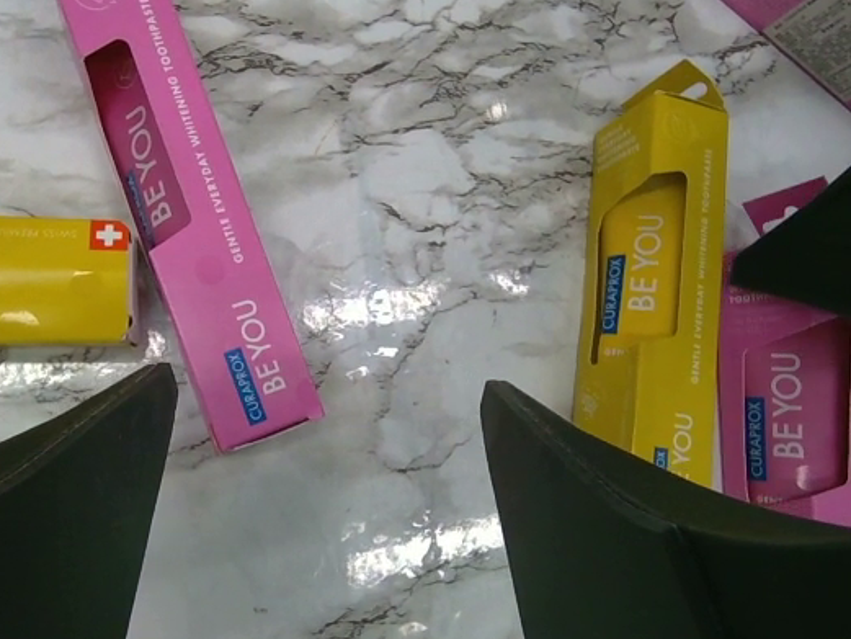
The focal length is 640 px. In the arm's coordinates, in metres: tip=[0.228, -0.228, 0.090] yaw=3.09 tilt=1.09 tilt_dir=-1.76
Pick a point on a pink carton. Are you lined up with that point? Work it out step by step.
Pink carton: pixel (252, 379)
Spot straight below the gripper: (294, 408)
Offset right in the image ≈ -0.012 m
Offset up in the image ≈ 0.007 m
Image right, in the arm's axes = (cos(yaw), sin(yaw)) = (cos(3.09), sin(3.09)) = (-0.999, 0.052)
Image up, in the arm's axes = (-sin(yaw), cos(yaw)) = (-0.052, -0.999)
Move = offset right × image right + offset up × image up = -0.012 × (-0.999, 0.052) + 0.007 × (-0.052, -0.999) = (0.012, -0.008) m
New position = tip + move = (0.228, -0.228) + (0.012, -0.008) = (0.240, -0.236) m
Length of the move = √(0.012² + (-0.008)²) = 0.014 m
Lined up (within 0.02 m)? 0.014 < 0.02, so yes
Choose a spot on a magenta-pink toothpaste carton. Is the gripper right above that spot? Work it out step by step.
Magenta-pink toothpaste carton: pixel (793, 360)
Spot straight below the gripper: (294, 408)
Offset right in the image ≈ 0.190 m
Offset up in the image ≈ 0.019 m
Image right, in the arm's axes = (cos(yaw), sin(yaw)) = (cos(3.09), sin(3.09)) = (-0.999, 0.052)
Image up, in the arm's axes = (-sin(yaw), cos(yaw)) = (-0.052, -0.999)
Move = offset right × image right + offset up × image up = 0.190 × (-0.999, 0.052) + 0.019 × (-0.052, -0.999) = (-0.191, -0.009) m
New position = tip + move = (0.228, -0.228) + (-0.191, -0.009) = (0.037, -0.237) m
Length of the move = √((-0.191)² + (-0.009)²) = 0.191 m
Lined up (within 0.02 m)? 0.191 ≥ 0.02, so no
